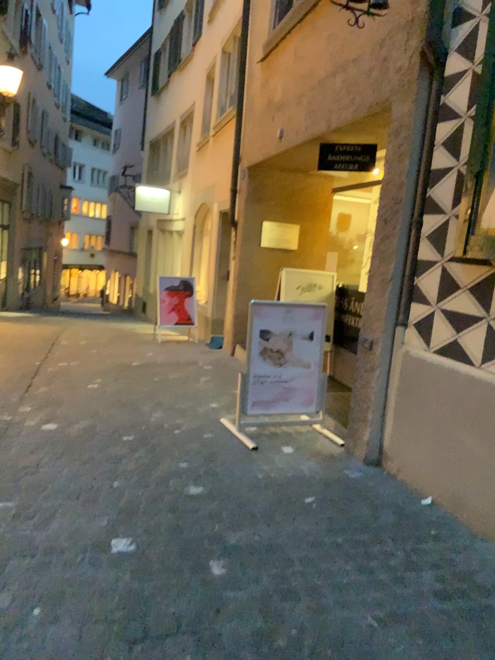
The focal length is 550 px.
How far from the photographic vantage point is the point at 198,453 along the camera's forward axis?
11.9 feet

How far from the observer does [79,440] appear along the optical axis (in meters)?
3.69

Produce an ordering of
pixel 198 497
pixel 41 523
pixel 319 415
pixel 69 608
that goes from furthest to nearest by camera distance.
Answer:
1. pixel 319 415
2. pixel 198 497
3. pixel 41 523
4. pixel 69 608

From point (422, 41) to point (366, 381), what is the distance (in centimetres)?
217

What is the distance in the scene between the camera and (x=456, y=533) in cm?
274

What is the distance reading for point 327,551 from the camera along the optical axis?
2.47 meters

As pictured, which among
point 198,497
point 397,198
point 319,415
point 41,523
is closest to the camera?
point 41,523

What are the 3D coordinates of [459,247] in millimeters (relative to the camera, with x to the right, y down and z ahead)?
(1191, -422, 3062)

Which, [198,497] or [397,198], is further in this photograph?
[397,198]

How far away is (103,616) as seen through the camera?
6.31 feet

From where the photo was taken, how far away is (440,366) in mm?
3127

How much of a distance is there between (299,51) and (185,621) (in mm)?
4691

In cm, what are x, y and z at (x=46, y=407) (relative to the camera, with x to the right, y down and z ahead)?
(-160, 68, 438)

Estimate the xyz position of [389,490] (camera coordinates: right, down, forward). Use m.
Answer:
(0.84, 0.99, 3.23)

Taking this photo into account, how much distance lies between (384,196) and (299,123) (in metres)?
1.72

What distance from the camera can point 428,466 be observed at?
319cm

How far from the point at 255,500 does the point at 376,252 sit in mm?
1809

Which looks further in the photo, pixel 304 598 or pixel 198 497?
pixel 198 497

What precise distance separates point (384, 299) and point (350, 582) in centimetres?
191

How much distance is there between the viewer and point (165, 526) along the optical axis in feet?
8.55

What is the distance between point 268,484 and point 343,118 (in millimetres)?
2882

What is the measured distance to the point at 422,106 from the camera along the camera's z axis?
3326mm
